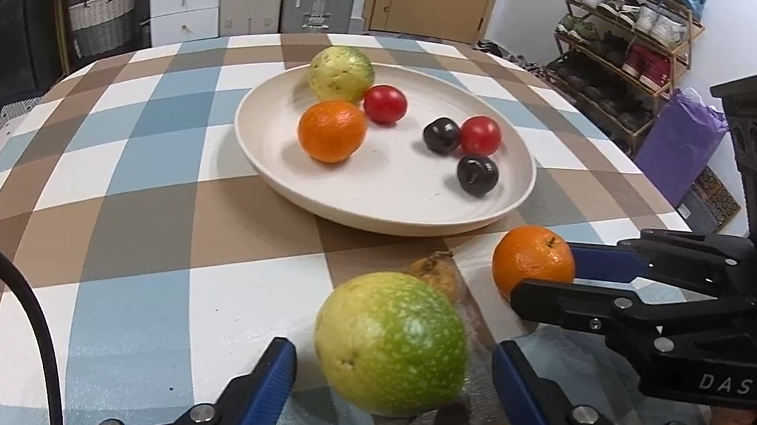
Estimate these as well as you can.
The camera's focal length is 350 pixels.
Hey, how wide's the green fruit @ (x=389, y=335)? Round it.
I'd put it at 5 cm.
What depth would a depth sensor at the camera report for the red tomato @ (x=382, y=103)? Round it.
23 cm or so.
